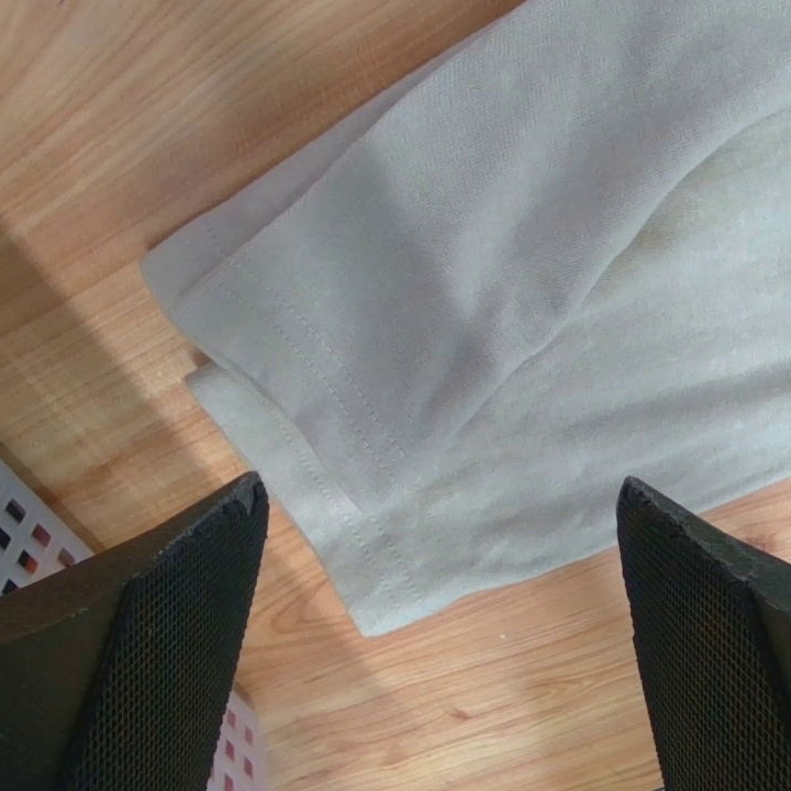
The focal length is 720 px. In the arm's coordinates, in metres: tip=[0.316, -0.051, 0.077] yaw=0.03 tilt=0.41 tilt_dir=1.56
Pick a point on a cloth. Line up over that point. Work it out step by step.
Cloth: pixel (675, 248)
Where the gripper would land: (437, 364)
Gap right in the picture ≈ 0.065 m
Gap up in the picture ≈ 0.035 m
Picture right, in the arm's axes = (cos(yaw), sin(yaw)) = (cos(0.03), sin(0.03)) = (1.000, 0.030)
Picture up, in the arm's axes = (-sin(yaw), cos(yaw)) = (-0.030, 1.000)
Move = gap right × picture right + gap up × picture up = 0.065 × (1.000, 0.030) + 0.035 × (-0.030, 1.000) = (0.064, 0.037) m
Goal = tip + move = (0.316, -0.051) + (0.064, 0.037) = (0.380, -0.014) m
Distance to move = √(0.064² + 0.037²) = 0.074 m
Already lined up (within 0.02 m)? 0.074 ≥ 0.02, so no
